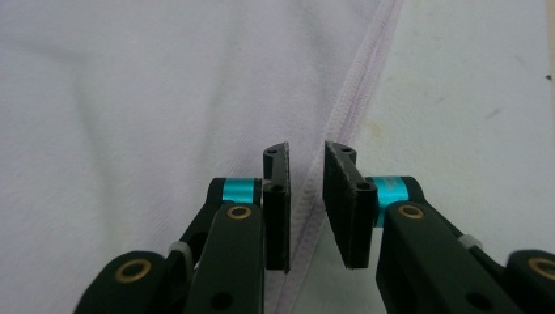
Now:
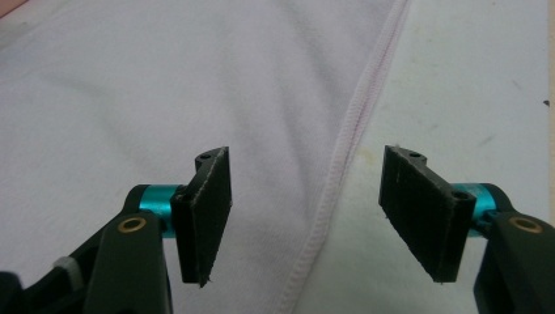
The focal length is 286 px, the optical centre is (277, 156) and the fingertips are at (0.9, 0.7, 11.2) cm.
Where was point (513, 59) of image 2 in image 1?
[515, 35]
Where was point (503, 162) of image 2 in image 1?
[510, 135]
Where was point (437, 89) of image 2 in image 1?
[442, 62]
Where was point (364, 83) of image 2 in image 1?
[363, 54]
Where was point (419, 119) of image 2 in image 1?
[425, 92]
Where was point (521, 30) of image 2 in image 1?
[521, 7]
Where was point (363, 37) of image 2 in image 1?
[361, 8]
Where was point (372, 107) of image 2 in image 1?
[376, 79]
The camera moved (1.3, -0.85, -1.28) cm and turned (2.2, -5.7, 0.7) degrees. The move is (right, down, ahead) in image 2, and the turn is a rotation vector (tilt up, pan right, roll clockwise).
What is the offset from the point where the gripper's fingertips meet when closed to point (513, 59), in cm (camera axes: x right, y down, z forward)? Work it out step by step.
Same point in image 1: (515, 35)
Lens distortion: small
With the camera's turn undone = (515, 35) rotated by (-2.2, 5.7, -0.7) degrees = (561, 34)
Shift in x = 561 - 513 = 48 px
Pixels from centre = 561 - 277 = 284 px
Depth = (focal length · move right - pixels from centre · move ahead) / shift = (286 · 1.3 - 284 · (-1.28)) / 48 = (371.8 - (-363.52)) / 48 = 735.32 / 48 = 15.3 cm
Right of the camera ≈ 12.8 cm
Down from the camera ≈ -5.3 cm
From the fingertips = (right, down, depth) - fingertips = (12.8, -5.3, 15.3) - (0.9, 0.7, 11.2) = (11.9, -6.0, 4.1) cm
Between the fingers? no
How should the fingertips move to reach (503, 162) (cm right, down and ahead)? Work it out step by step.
Same point in image 1: (510, 135)
Lens distortion: small
With the camera's turn undone = (510, 135) rotated by (-2.2, 5.7, -0.7) degrees = (561, 141)
Shift in x = 561 - 503 = 58 px
Pixels from centre = 561 - 277 = 284 px
Depth = (focal length · move right - pixels from centre · move ahead) / shift = (286 · 1.3 - 284 · (-1.28)) / 58 = (371.8 - (-363.52)) / 58 = 735.32 / 58 = 12.7 cm
Right of the camera ≈ 10.2 cm
Down from the camera ≈ 0.3 cm
From the fingertips = (right, down, depth) - fingertips = (10.2, 0.3, 12.7) - (0.9, 0.7, 11.2) = (9.3, -0.4, 1.5) cm
Between the fingers? no
